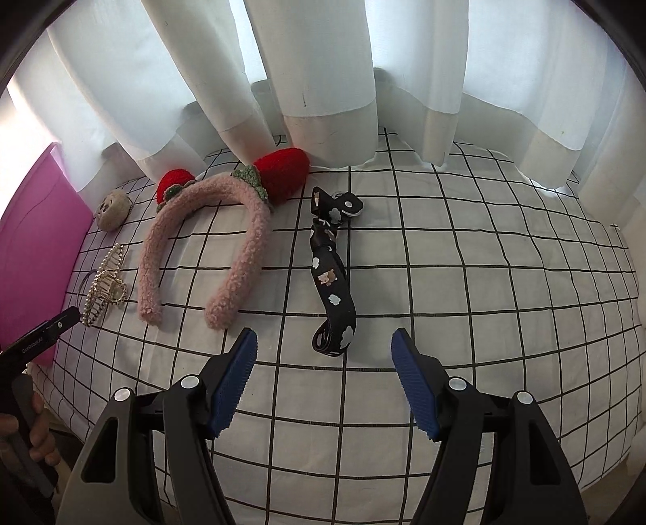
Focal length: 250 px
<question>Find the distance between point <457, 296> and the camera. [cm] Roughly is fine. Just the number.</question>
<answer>17</answer>
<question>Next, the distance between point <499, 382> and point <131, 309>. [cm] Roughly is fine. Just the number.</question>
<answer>35</answer>
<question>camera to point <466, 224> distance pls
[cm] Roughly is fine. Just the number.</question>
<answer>20</answer>
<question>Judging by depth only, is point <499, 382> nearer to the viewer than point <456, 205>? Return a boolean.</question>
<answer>True</answer>
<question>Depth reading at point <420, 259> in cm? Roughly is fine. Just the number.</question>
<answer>19</answer>
